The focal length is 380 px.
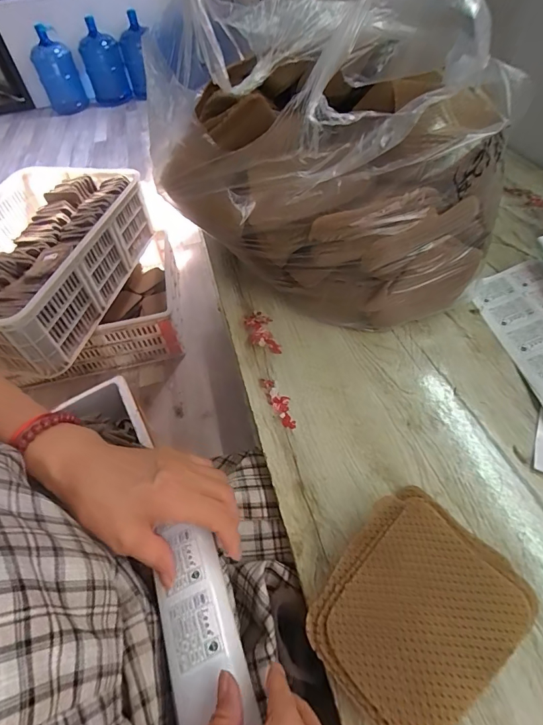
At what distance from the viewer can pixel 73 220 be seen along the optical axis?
3.249ft

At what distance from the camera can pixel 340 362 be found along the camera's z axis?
17.55 inches

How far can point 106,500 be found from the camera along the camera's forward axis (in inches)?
10.36

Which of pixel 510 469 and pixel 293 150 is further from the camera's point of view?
pixel 510 469

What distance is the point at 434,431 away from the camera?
39.5cm

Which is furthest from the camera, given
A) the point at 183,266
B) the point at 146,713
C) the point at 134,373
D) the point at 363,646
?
the point at 183,266

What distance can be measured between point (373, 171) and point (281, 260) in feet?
0.422

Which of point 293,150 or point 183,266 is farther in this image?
point 183,266

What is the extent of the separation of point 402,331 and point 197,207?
282 mm

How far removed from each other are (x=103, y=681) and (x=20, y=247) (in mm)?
1048

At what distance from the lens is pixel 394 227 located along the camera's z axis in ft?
1.145

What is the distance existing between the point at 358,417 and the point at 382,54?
1.278 ft

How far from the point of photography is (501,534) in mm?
340

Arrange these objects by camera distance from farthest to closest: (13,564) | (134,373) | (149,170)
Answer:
(149,170), (134,373), (13,564)

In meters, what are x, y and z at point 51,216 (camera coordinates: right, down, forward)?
(-0.630, -0.424, 1.012)

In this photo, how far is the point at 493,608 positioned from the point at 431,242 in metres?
0.300

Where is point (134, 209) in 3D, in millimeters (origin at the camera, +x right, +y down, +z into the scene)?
(-419, -471, 1081)

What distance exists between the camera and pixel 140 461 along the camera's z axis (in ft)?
0.961

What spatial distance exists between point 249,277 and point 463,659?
426 millimetres

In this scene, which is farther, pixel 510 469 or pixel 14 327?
pixel 14 327

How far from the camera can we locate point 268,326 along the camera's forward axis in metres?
0.483

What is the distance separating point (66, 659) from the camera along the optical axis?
186 mm

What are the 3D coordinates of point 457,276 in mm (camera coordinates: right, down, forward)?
(208, -100, 427)
